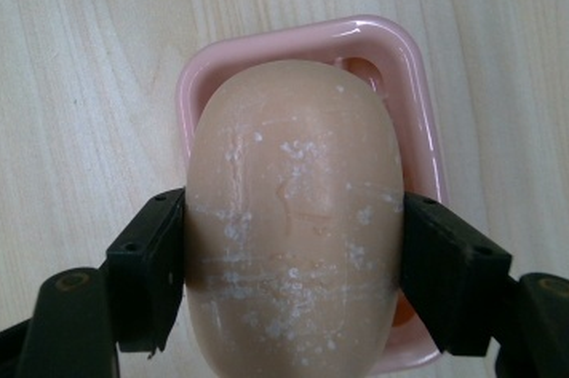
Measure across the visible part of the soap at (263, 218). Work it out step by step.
Actual size ≈ 5.1 cm
Endpoints: (186, 218), (401, 218)
Size in the image = 401 - 186 = 215 px
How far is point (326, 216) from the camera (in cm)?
7.4
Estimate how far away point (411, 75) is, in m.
0.117
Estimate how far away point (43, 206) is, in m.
0.155
